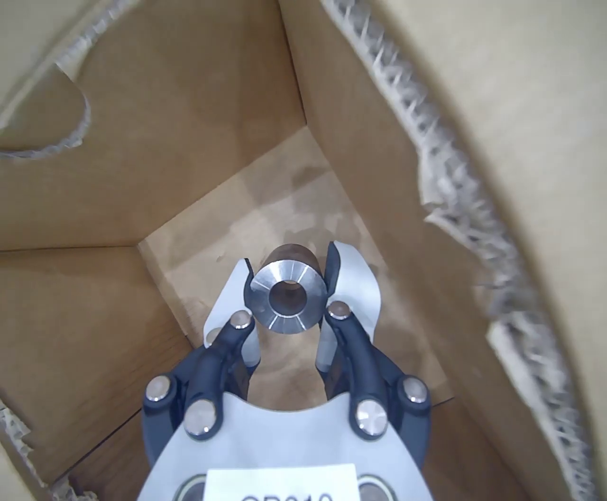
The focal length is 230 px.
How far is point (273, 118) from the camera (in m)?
0.170
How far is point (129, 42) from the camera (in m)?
0.078
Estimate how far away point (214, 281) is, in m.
0.237
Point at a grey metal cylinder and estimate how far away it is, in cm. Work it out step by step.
Pixel: (287, 289)
Endpoints: (250, 287), (326, 290)
Size in pixels = sqrt((326 - 250)^2 + (290 - 287)^2) = 76 px
Real size ≈ 3.4 cm
Distance from the camera = focal length * real size / size in pixels = 230 * 3.4 / 76 = 10.3 cm
